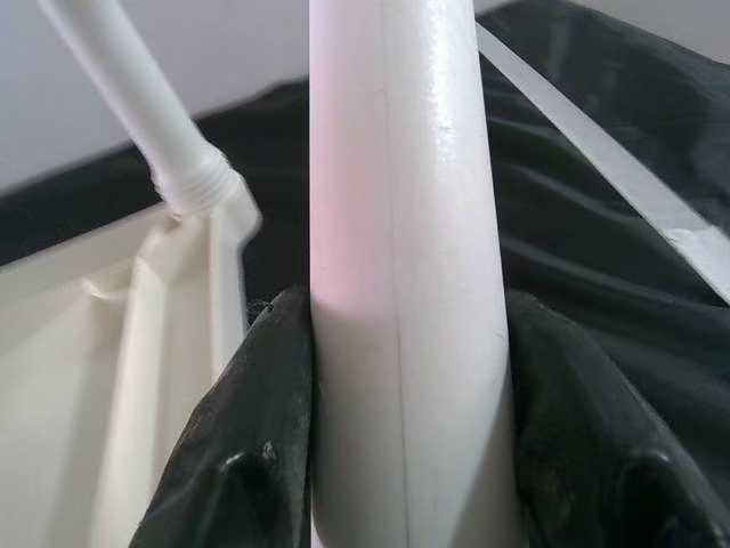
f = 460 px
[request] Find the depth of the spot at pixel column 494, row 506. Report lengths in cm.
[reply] Approx. 6.6 cm.
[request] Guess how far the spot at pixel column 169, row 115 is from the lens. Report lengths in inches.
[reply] Approx. 9.8 in.
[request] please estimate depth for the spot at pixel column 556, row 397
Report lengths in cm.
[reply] Approx. 6.2 cm.
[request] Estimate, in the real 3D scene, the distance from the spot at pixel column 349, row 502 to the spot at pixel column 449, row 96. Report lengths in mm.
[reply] Approx. 70 mm.
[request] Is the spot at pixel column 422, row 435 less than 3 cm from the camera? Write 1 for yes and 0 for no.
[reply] 0
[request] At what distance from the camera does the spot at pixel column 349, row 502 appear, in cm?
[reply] Approx. 6.8 cm.
